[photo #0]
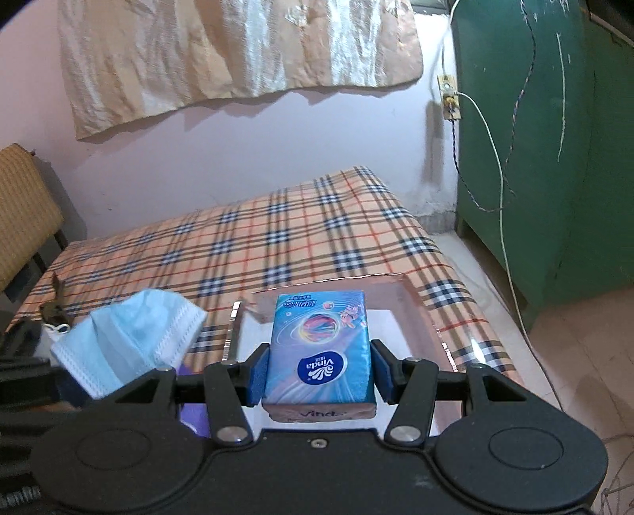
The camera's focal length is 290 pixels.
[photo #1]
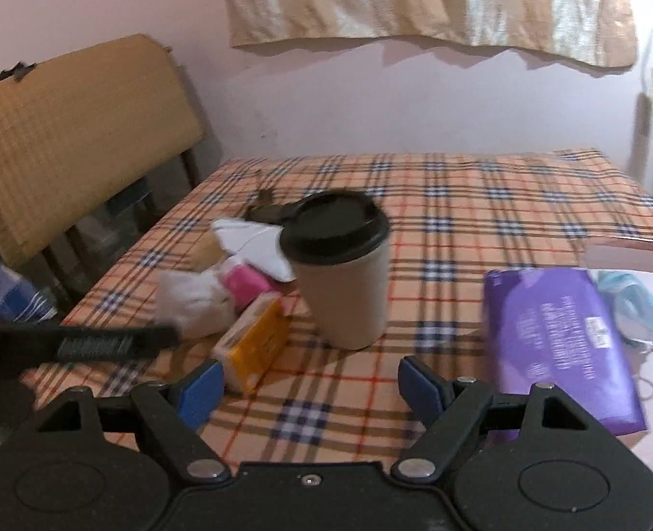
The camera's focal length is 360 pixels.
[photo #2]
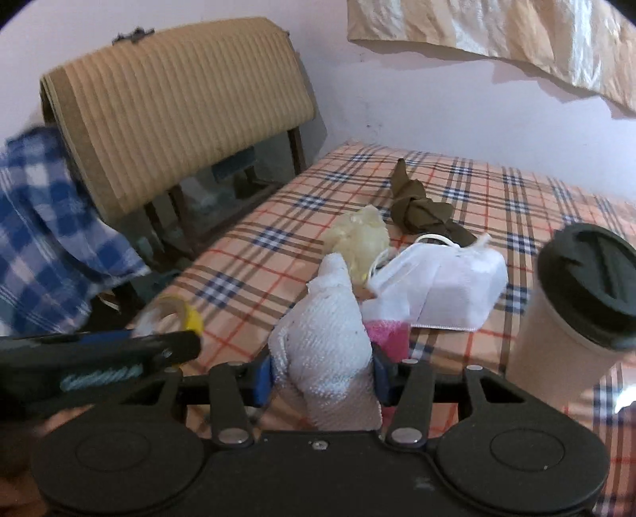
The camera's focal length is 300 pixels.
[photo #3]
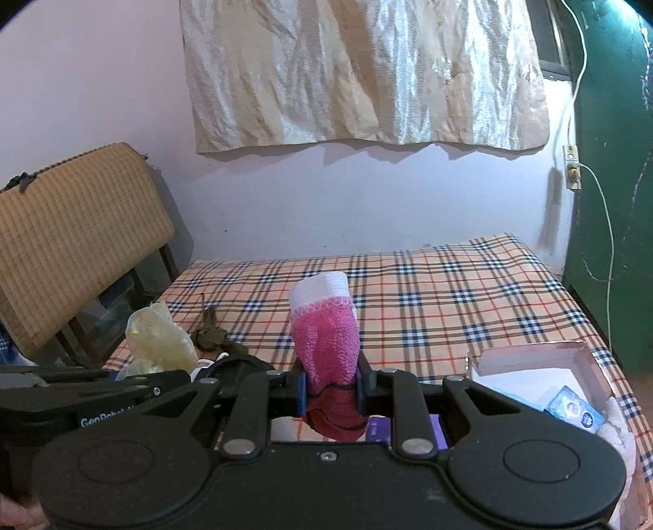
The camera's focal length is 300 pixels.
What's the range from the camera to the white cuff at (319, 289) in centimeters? 12
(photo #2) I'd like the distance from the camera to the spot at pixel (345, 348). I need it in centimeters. 11
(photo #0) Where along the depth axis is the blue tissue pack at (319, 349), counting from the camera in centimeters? 13
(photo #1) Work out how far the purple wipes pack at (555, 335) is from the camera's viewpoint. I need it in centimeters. 19
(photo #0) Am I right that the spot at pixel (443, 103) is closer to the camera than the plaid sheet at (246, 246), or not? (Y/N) N
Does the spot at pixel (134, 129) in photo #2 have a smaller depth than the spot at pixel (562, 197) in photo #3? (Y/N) Y
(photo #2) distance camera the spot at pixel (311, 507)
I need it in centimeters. 4
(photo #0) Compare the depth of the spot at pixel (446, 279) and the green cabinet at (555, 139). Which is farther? green cabinet at (555, 139)
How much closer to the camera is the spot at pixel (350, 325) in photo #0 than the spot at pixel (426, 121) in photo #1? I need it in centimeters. 90
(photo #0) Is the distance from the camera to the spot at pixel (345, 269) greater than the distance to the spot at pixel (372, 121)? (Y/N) N
